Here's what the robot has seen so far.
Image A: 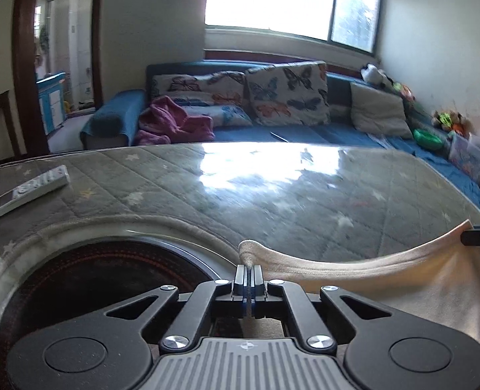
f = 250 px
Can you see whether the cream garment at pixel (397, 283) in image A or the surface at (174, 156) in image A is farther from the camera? the surface at (174, 156) in image A
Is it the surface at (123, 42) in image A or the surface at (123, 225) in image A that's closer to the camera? the surface at (123, 225) in image A
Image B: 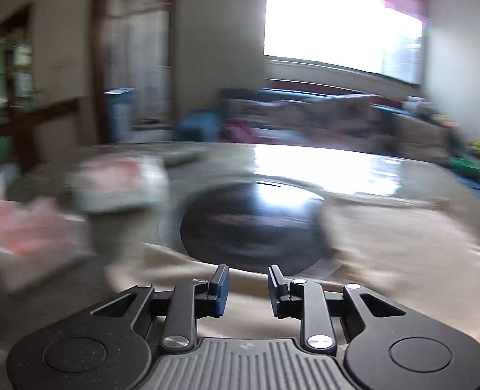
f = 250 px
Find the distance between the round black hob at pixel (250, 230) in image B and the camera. 309 millimeters
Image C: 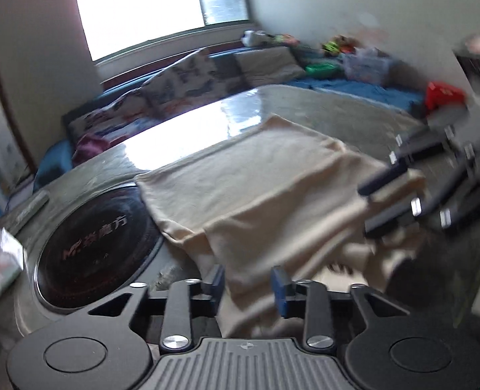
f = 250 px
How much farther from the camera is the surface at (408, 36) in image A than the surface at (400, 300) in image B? 1585 millimeters
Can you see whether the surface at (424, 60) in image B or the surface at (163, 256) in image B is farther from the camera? the surface at (424, 60) in image B
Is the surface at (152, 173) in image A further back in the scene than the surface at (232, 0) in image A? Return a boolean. false
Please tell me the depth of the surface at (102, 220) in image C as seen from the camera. 325 millimeters
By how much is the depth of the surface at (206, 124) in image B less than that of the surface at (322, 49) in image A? 861 millimeters
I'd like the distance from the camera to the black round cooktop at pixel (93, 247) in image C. 281 millimeters
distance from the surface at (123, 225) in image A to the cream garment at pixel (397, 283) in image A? 272 millimeters
